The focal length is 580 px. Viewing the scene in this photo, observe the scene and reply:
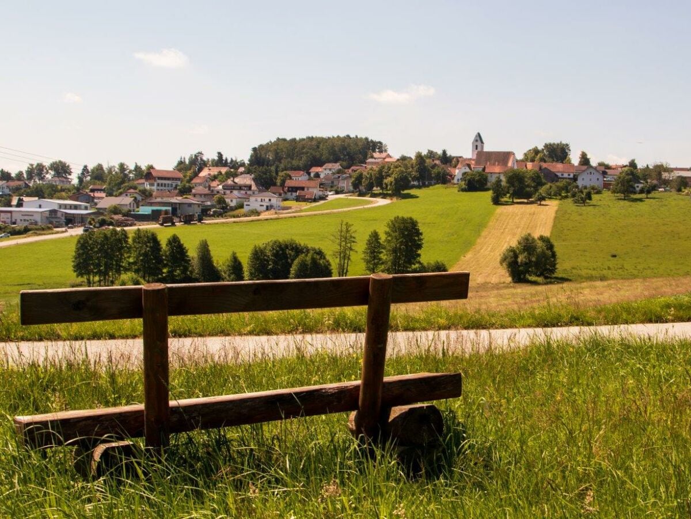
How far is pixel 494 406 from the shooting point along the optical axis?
16.1 feet

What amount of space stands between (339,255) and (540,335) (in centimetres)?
6241

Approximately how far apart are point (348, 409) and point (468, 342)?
4476 mm

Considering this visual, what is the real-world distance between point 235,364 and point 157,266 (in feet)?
215

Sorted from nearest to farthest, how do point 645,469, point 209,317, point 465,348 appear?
point 645,469, point 465,348, point 209,317

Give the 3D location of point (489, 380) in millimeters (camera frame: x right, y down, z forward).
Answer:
(1438, 1208, 5812)

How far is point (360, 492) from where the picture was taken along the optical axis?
328cm

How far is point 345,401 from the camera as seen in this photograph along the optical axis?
4.03m

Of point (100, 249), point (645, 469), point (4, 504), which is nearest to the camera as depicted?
point (4, 504)

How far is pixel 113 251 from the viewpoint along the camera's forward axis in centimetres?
7000

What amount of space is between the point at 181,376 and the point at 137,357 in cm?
158

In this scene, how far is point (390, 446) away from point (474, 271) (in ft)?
194

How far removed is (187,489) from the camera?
10.9 feet

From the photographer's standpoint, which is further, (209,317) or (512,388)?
(209,317)

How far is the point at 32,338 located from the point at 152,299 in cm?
667

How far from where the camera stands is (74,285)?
54594 mm

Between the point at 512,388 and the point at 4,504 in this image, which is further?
the point at 512,388

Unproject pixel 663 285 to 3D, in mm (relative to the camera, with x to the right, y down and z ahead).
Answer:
(14807, 1222, 27188)

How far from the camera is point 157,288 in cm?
347

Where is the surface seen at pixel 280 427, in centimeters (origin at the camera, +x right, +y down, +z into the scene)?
(-44, 115, 399)

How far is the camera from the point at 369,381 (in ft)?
13.1

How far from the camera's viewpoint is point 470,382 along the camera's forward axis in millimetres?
5727

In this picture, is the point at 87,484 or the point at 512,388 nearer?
the point at 87,484
